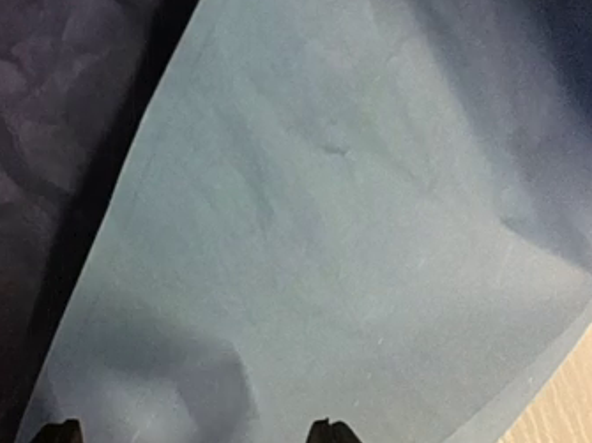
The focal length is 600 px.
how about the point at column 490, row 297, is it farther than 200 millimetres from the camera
nope
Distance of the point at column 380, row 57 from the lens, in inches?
5.3
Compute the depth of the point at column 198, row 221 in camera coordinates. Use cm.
11.6
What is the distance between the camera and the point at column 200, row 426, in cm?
11.9
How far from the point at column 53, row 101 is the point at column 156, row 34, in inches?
0.9
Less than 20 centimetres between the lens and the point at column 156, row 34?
yep
